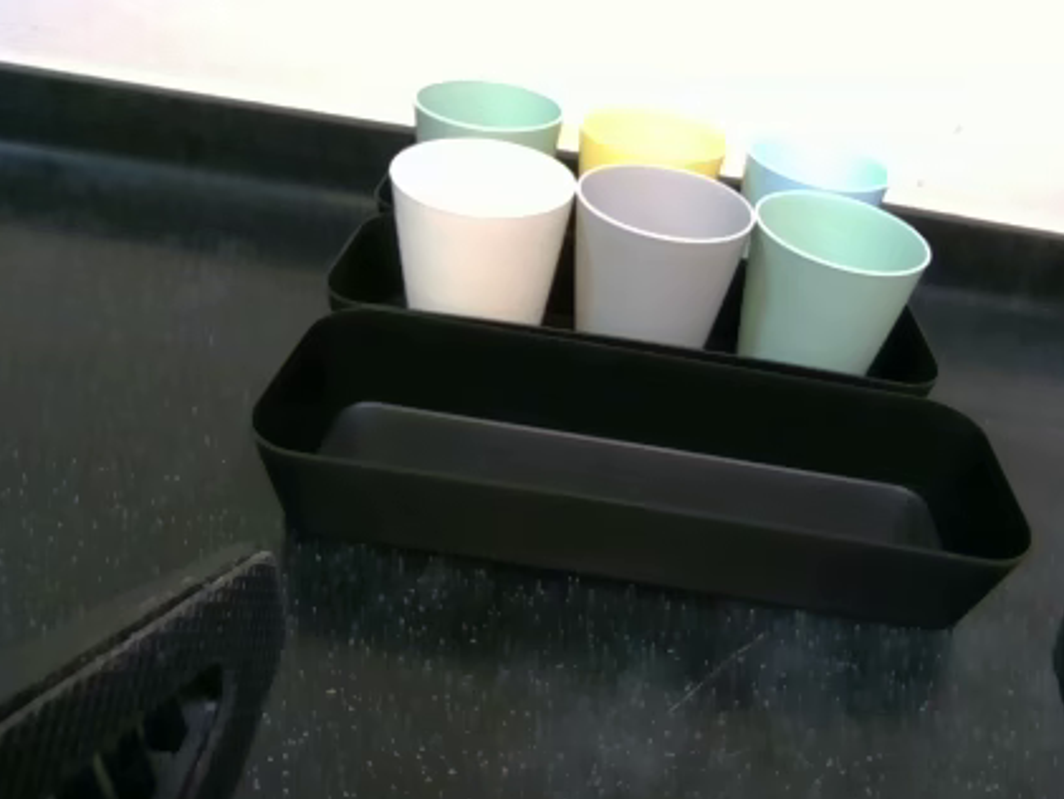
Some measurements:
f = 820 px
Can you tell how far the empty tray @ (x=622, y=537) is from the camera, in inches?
roughly 11 inches
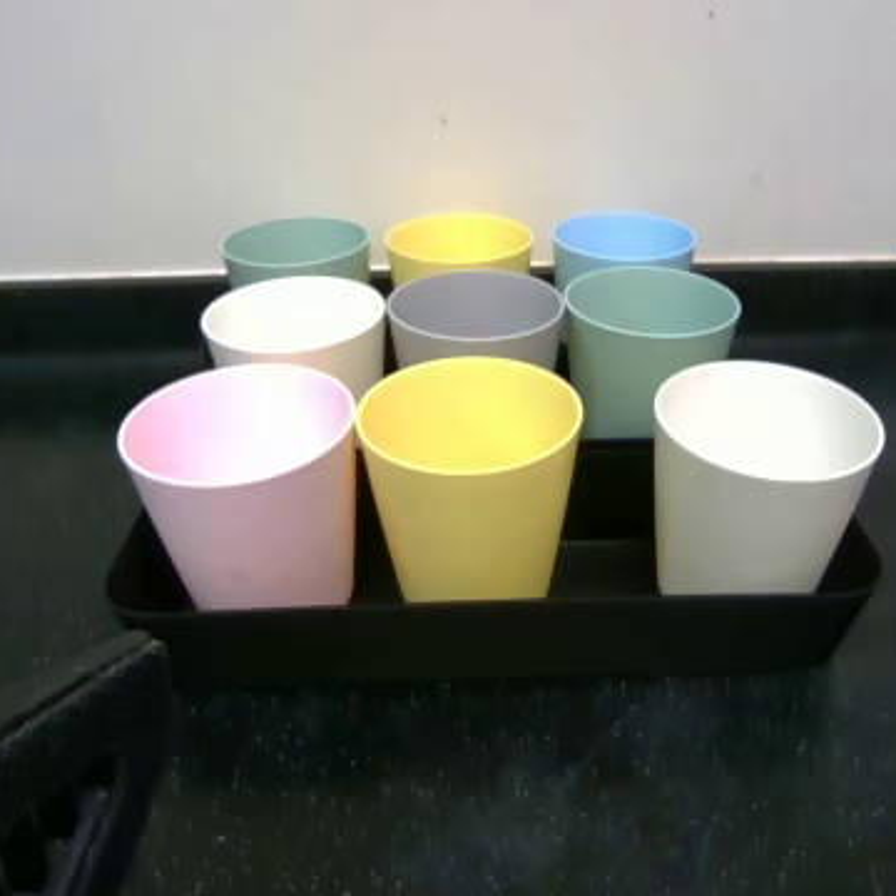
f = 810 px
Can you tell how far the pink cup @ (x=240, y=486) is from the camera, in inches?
roughly 9 inches
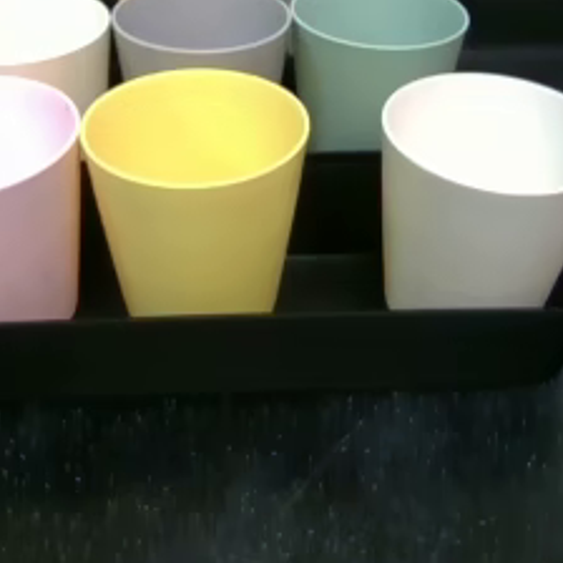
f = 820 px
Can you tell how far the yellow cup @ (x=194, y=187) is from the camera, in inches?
roughly 10 inches
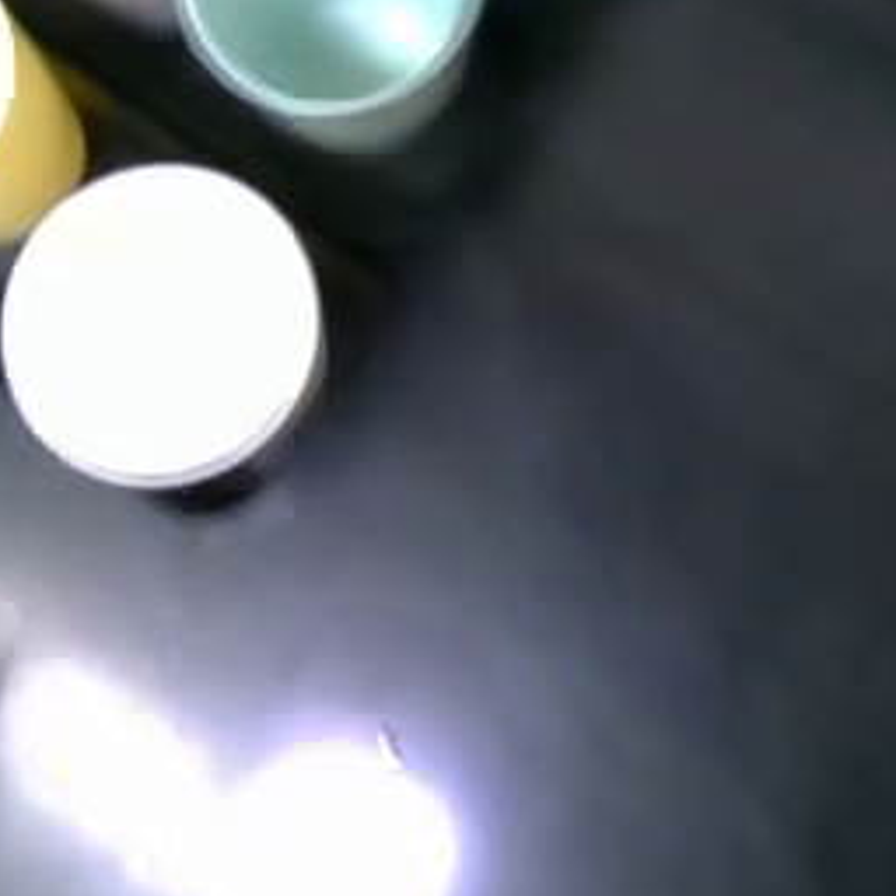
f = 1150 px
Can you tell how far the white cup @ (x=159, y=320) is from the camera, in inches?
roughly 12 inches
